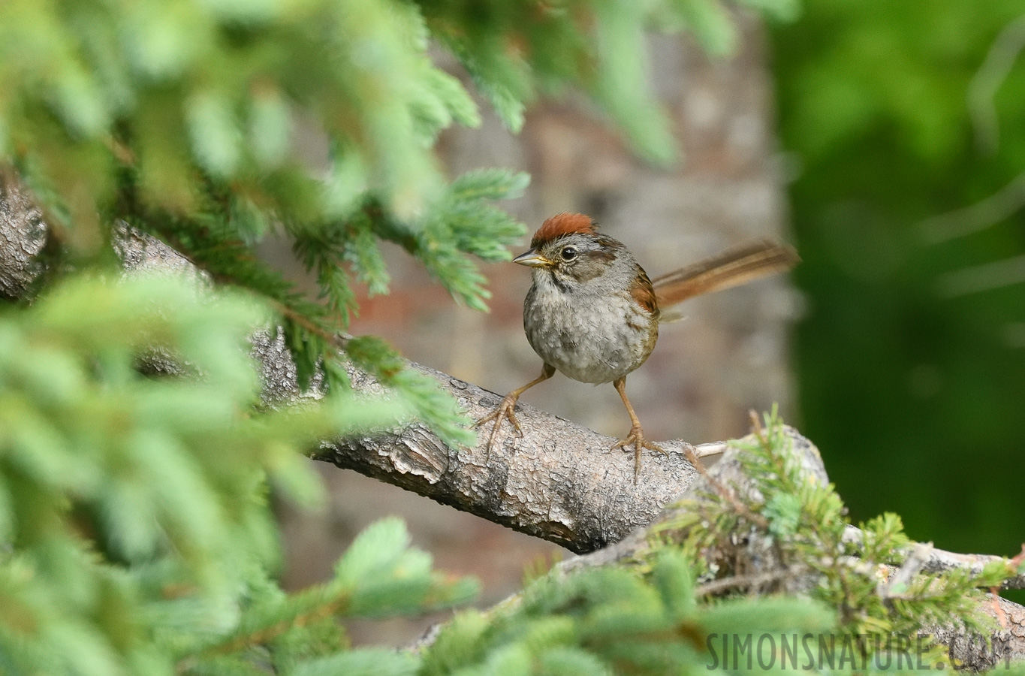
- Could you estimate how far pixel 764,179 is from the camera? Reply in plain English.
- 658 millimetres from the camera.
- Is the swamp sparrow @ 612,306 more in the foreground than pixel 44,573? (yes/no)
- No
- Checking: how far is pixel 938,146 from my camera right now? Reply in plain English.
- I'd estimate 655 millimetres.
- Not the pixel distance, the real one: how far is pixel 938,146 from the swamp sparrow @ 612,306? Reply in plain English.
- I'd say 220 millimetres.
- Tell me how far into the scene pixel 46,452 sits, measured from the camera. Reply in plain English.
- I'd say 262 millimetres.
